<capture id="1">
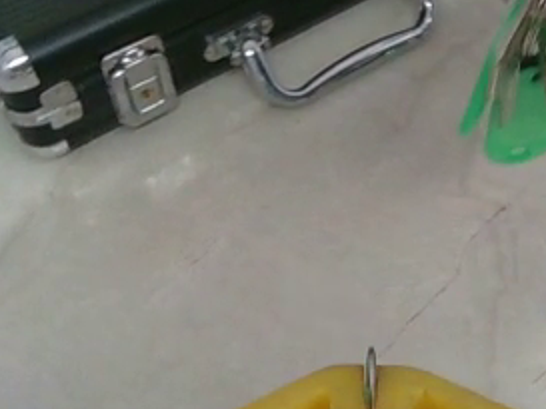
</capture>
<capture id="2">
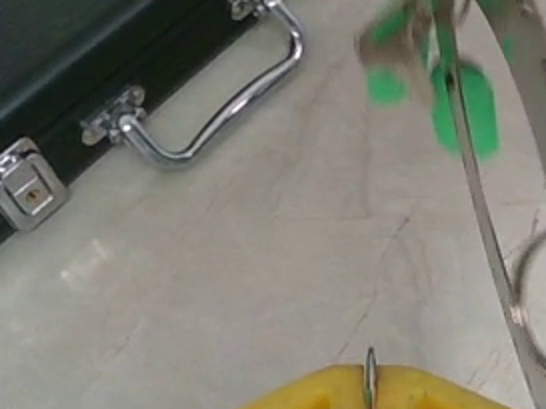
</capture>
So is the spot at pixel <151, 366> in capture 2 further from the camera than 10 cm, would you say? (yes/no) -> Yes
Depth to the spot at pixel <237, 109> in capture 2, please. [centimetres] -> Relative to the camera, the spot at pixel <237, 109> in capture 2 sits at a depth of 37.5 cm.
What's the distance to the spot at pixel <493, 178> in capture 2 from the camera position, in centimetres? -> The z-distance from the camera to the spot at pixel <493, 178> in capture 2 is 33.7 cm.
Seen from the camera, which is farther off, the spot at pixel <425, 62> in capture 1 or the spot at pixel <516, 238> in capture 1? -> Seen from the camera, of the spot at pixel <425, 62> in capture 1 and the spot at pixel <516, 238> in capture 1 the further one is the spot at pixel <425, 62> in capture 1.
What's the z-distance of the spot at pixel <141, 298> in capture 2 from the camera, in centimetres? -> The scene depth at the spot at pixel <141, 298> in capture 2 is 34.1 cm.
